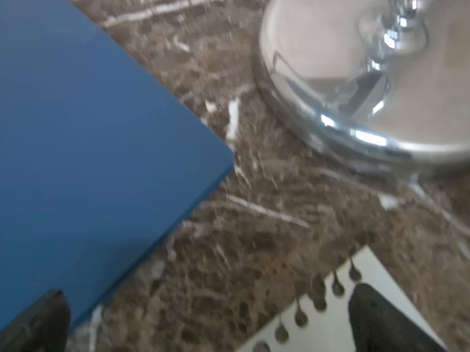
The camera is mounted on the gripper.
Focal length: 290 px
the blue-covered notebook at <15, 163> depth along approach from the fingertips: 6.5 cm
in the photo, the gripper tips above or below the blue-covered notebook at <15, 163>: Below
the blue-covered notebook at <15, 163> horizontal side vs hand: Left
